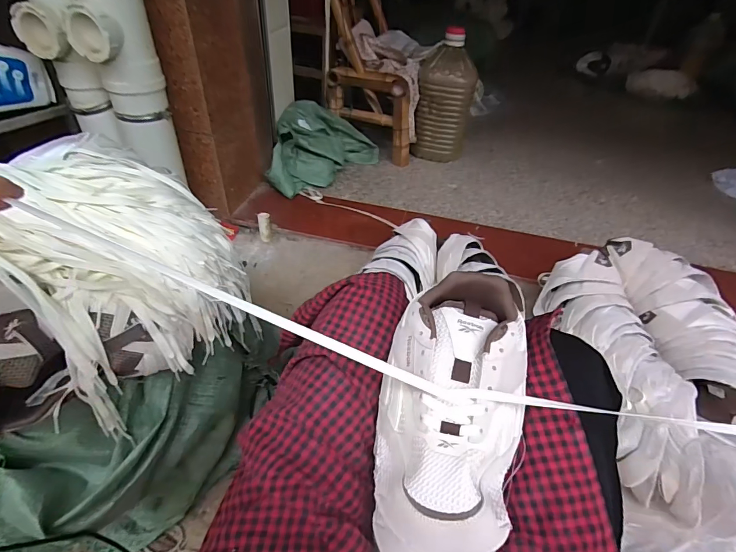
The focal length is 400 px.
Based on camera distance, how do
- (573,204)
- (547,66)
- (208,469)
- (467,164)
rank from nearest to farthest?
(208,469)
(573,204)
(467,164)
(547,66)

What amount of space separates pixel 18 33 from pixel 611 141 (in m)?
1.978

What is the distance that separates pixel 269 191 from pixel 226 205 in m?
0.161

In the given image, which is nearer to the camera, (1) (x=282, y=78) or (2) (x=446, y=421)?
(2) (x=446, y=421)

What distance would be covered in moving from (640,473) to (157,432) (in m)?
0.740

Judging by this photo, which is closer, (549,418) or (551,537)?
(551,537)

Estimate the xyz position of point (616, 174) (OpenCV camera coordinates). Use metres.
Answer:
(0.919, -0.373, 1.458)

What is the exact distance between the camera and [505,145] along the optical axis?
5.260ft

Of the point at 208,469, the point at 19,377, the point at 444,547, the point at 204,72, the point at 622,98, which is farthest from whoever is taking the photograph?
the point at 622,98

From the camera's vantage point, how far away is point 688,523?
0.623 metres

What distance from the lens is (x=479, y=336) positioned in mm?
358

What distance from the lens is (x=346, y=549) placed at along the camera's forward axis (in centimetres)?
31.7

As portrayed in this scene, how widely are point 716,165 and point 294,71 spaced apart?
1.642 m

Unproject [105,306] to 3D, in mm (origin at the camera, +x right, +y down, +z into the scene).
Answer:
(-269, 31, 405)

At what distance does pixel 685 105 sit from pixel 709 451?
191.1 centimetres

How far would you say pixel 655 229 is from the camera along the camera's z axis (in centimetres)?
118.3

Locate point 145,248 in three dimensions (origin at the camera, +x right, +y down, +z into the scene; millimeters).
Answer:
(-243, -30, 432)

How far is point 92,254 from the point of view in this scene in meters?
0.415

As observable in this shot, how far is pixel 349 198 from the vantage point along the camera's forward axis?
1242 millimetres

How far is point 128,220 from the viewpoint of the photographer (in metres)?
0.442

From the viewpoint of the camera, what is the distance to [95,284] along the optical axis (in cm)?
40.7

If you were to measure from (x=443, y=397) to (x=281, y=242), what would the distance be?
0.841 meters

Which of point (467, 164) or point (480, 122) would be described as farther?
point (480, 122)
